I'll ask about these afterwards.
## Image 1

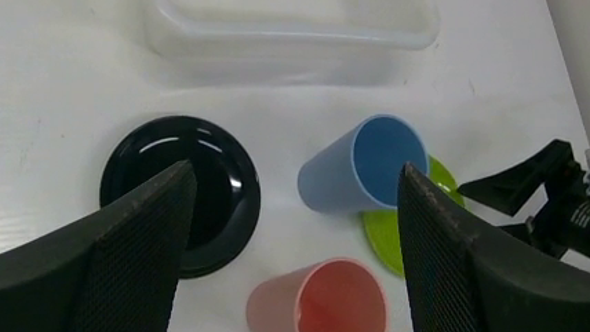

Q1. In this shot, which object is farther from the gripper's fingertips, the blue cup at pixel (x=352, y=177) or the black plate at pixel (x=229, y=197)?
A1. The black plate.

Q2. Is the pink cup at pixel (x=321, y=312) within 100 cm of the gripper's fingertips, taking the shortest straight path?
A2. Yes.

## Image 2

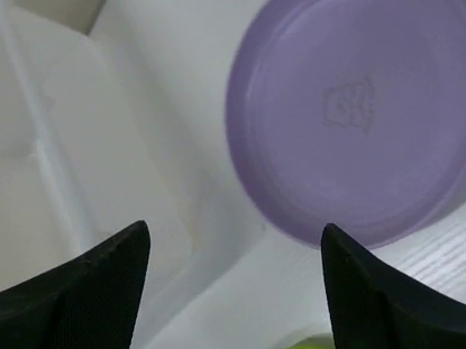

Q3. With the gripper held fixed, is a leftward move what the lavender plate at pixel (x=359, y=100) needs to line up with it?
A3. Yes.

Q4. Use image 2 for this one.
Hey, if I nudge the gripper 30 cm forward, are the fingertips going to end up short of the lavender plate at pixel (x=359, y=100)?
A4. No.

